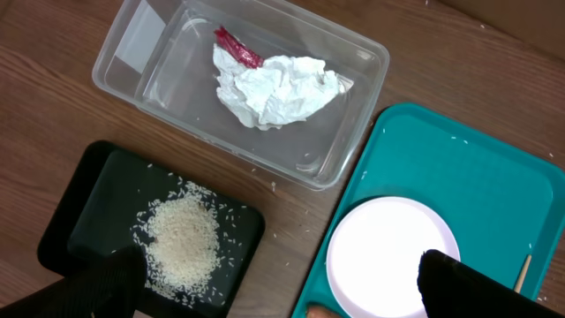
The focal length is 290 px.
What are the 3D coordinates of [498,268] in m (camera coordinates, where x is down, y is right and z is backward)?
(0.160, 0.314, -0.415)

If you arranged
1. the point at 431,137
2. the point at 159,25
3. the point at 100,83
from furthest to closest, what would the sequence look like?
the point at 431,137
the point at 159,25
the point at 100,83

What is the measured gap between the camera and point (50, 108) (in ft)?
1.431

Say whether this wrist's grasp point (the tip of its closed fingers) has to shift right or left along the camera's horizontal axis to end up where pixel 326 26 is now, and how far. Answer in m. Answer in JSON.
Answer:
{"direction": "right", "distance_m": 0.052}

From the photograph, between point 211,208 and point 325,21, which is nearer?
point 325,21

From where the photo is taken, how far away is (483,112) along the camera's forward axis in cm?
43.5

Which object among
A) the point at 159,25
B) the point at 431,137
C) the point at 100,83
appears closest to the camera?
the point at 100,83

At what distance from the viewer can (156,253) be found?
16.34 inches

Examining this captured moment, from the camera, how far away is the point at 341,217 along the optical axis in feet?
1.378

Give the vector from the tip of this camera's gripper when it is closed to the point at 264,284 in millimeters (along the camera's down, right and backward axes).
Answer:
(148, -27, -321)

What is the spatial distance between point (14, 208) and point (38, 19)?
29.3cm

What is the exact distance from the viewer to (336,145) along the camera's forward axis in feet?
1.400

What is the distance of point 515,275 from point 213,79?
0.530 meters

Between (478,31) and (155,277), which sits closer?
(155,277)

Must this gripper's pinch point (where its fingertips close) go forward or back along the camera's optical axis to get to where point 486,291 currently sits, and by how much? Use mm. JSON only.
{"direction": "back", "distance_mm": 29}

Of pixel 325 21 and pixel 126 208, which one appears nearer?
pixel 325 21

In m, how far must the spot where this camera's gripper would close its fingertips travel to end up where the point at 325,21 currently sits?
0.320

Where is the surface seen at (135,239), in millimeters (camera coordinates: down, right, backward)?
(117, -217, -417)

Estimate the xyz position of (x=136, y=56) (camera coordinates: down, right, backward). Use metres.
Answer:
(-0.138, -0.198, -0.383)

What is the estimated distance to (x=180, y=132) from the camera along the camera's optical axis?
1.422ft

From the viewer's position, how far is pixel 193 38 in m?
0.436

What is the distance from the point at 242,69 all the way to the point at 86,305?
0.358m

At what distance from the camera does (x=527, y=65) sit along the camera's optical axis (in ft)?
1.444

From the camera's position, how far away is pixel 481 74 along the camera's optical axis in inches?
17.30

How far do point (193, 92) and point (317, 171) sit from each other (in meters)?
0.220

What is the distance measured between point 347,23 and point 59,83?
17.96 inches

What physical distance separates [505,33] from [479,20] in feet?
0.143
